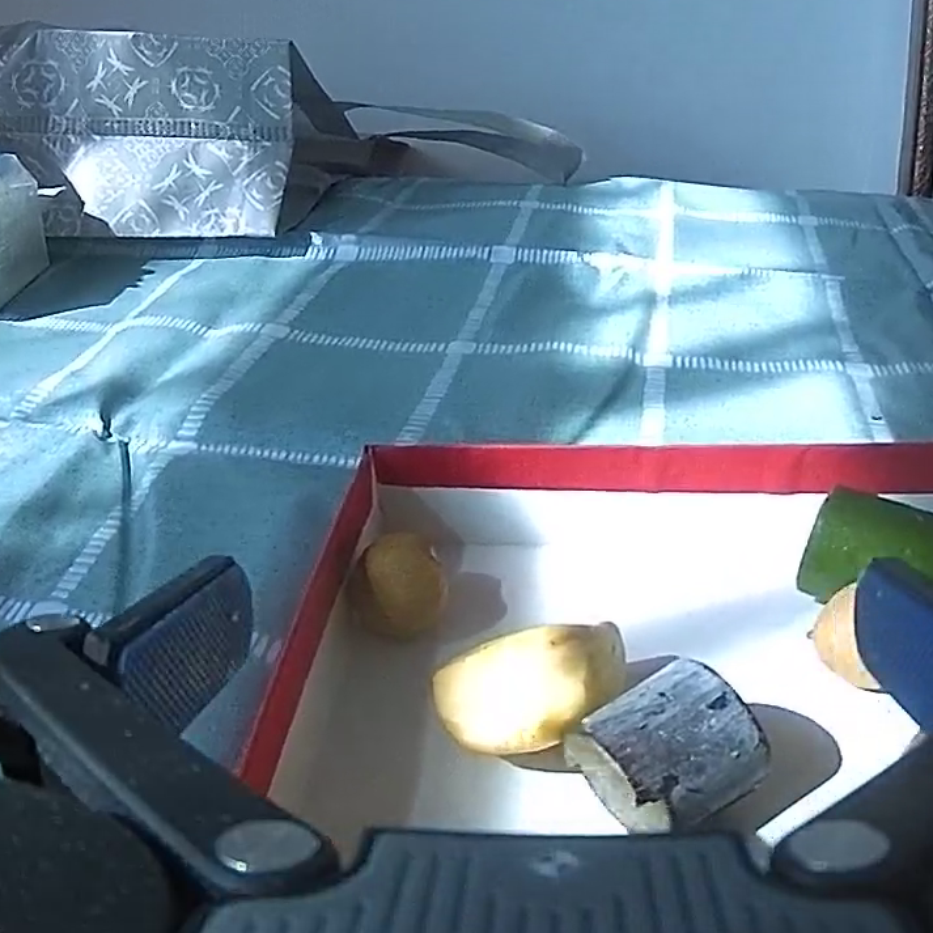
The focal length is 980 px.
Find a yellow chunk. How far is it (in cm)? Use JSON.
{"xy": [528, 685], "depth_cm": 20.9}
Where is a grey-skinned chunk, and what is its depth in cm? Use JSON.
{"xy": [678, 743], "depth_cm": 18.9}
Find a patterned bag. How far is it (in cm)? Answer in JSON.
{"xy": [128, 115], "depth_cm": 54.7}
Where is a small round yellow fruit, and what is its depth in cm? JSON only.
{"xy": [403, 582], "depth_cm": 25.8}
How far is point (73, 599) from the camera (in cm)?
27.3
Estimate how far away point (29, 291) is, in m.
0.508
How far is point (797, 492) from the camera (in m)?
0.303
